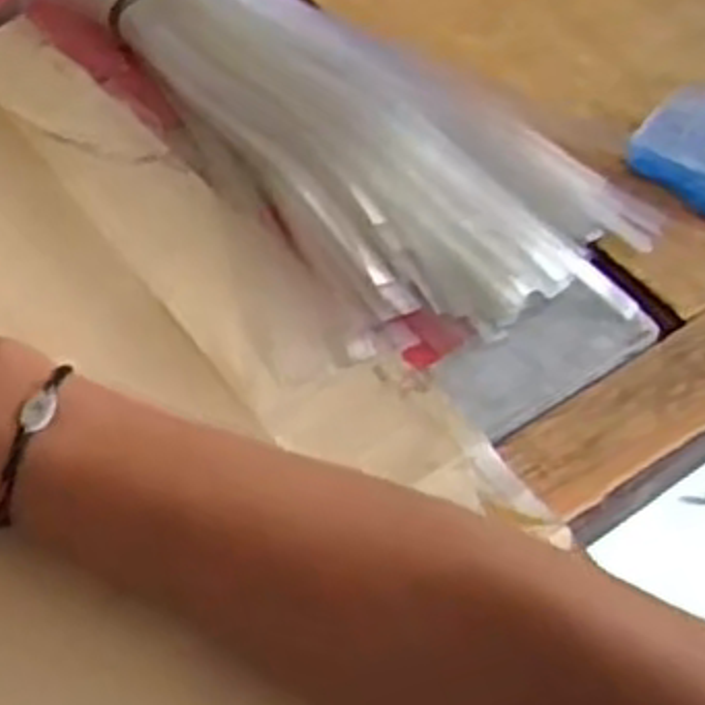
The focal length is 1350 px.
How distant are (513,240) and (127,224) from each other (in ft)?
0.441

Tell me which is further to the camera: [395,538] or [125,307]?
[125,307]

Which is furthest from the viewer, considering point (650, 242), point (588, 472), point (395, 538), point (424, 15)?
point (424, 15)

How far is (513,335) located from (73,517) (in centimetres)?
16.8

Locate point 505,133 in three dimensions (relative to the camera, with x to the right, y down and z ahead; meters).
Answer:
(0.058, -0.083, 0.515)

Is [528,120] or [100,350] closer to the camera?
[100,350]

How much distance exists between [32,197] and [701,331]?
240 millimetres

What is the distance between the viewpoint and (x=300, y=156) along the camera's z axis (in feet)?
1.582

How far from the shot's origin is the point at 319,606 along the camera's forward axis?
1.207ft

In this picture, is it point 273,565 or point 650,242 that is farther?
point 650,242

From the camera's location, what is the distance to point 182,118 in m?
0.504

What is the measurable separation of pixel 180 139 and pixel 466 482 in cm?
17.1

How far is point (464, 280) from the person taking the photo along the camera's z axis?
0.461m

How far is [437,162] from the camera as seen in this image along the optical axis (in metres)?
0.485

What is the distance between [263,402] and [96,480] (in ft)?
0.269

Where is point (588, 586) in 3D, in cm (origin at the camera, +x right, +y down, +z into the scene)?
(6.0, 5.9, 36.5)

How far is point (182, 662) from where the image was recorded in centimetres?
37.3

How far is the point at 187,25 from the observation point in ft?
1.685

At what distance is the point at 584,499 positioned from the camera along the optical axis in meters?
0.430

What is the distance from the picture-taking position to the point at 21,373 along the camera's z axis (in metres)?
0.380

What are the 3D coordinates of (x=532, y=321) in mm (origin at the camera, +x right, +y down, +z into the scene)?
(60, -11, 466)

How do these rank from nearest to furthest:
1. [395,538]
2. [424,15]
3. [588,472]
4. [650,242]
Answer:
[395,538] → [588,472] → [650,242] → [424,15]

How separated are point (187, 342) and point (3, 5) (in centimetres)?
13.0
